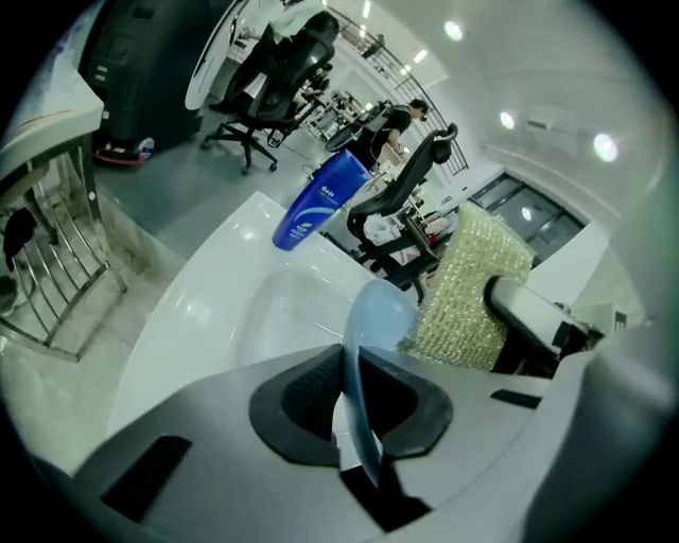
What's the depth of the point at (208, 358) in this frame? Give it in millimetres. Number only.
116

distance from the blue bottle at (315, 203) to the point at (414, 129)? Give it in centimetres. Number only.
586.4

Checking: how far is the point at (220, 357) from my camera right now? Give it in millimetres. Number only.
125

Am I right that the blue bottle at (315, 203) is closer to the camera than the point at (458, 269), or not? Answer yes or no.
no

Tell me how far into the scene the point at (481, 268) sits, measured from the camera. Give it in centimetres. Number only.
9.6

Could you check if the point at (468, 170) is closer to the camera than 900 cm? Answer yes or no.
yes

